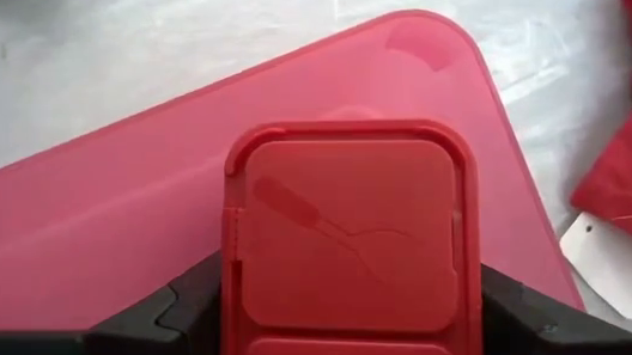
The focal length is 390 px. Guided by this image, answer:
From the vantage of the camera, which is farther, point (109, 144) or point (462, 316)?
point (109, 144)

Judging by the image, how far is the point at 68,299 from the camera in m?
0.163

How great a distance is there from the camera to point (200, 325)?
0.061m

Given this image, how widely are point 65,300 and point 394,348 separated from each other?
159mm

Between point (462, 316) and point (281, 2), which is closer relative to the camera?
point (462, 316)

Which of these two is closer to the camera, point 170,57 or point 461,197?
point 461,197

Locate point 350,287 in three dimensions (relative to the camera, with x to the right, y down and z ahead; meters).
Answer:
(0.006, 0.020, 0.069)

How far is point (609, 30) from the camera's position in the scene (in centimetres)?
18.9

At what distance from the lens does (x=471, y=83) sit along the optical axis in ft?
0.603

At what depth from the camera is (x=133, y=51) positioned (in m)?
0.175

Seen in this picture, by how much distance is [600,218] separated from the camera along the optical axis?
0.179 meters

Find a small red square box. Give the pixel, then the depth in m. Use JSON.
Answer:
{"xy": [347, 239], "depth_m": 0.070}

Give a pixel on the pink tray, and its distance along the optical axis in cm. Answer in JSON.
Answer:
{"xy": [59, 245], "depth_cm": 16.5}

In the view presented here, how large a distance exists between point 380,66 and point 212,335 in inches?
5.73

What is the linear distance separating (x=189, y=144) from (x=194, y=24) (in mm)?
56

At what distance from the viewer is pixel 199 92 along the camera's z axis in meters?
0.175

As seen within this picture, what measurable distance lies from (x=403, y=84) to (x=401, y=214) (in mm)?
123

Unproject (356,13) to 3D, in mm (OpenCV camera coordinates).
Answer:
(18, -76, 182)

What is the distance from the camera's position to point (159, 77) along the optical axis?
0.176 m
